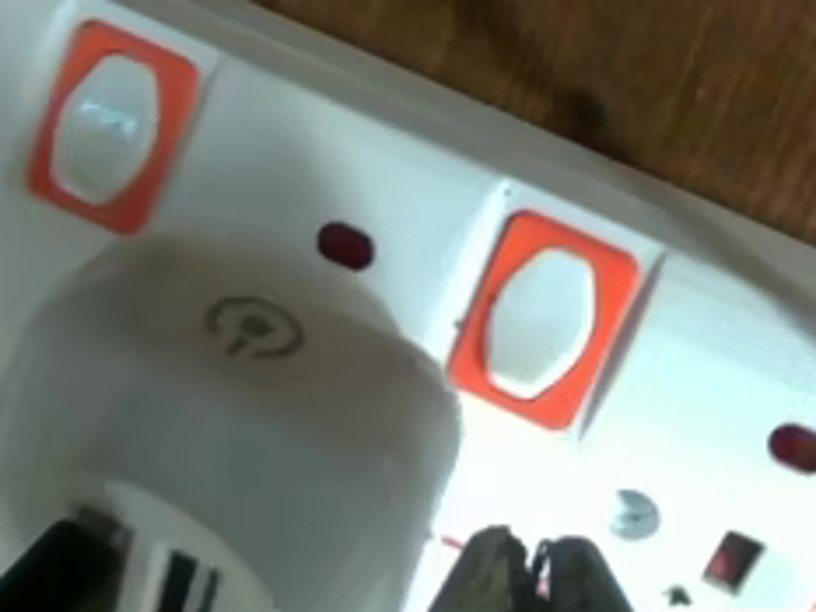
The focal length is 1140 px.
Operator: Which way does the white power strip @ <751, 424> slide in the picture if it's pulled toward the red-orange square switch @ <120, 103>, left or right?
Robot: Left.
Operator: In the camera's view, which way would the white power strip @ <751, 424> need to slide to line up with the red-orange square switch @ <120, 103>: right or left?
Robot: Left.
